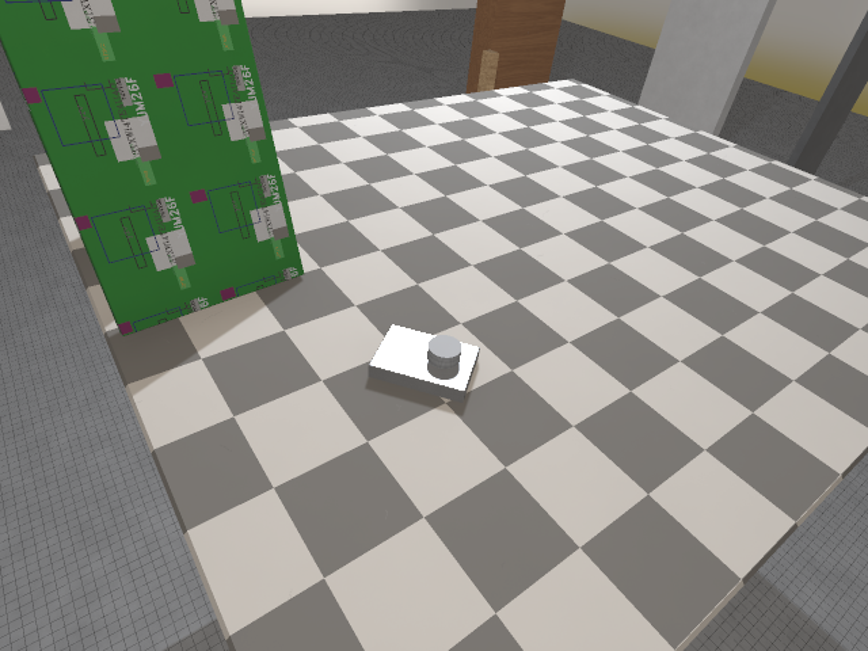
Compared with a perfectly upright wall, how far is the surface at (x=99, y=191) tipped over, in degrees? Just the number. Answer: 18
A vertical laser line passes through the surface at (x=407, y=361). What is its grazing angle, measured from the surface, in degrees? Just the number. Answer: 90
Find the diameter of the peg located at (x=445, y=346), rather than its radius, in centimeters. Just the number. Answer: 2
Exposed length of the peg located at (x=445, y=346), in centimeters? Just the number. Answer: 1
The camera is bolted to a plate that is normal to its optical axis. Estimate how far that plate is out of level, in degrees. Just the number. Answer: 50
